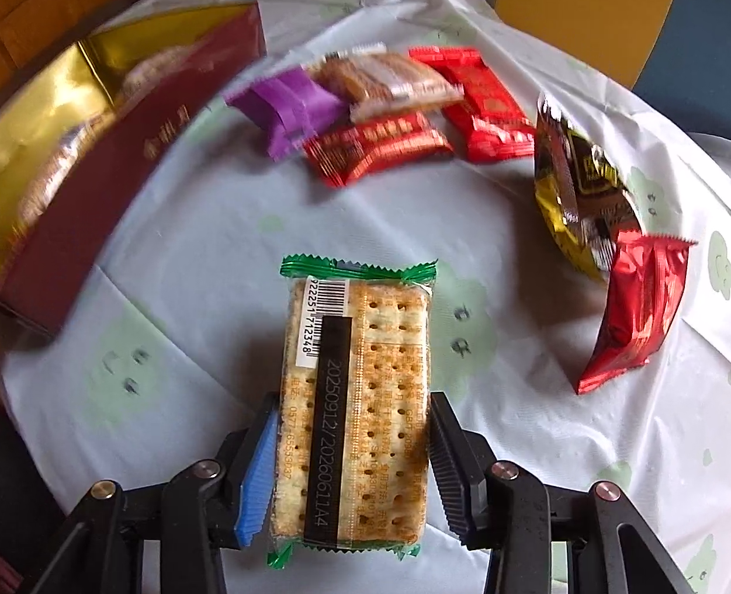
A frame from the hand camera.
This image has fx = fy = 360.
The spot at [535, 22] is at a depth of 0.58 m.
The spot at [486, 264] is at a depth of 0.17 m.
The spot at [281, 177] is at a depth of 0.18 m.
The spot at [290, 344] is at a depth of 0.11 m.
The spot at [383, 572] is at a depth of 0.11 m.
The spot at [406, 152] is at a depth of 0.18 m.
